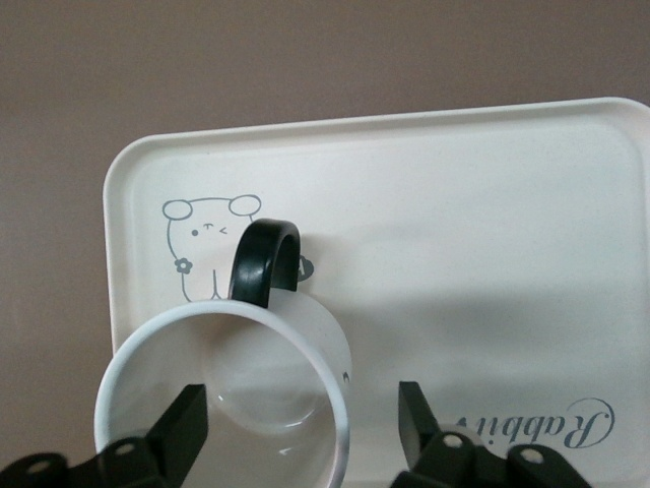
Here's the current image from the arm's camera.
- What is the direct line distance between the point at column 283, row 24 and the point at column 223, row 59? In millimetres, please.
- 40 mm.
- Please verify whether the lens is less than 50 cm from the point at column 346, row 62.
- Yes.
